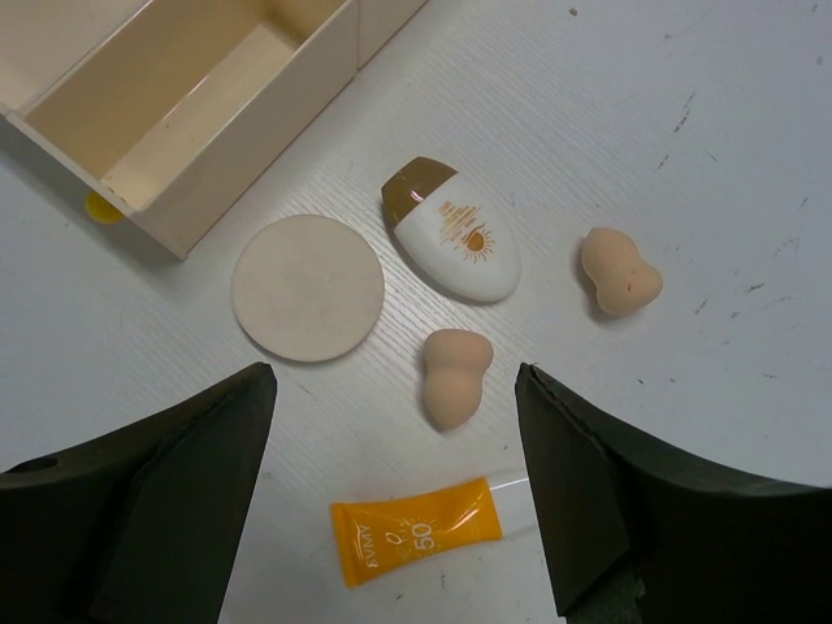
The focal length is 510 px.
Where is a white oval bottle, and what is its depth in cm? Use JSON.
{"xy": [449, 226], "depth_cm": 30.0}
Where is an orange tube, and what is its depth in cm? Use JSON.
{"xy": [391, 533], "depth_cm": 27.0}
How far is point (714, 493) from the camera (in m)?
0.057
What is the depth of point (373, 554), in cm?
27.0
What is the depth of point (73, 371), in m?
0.284
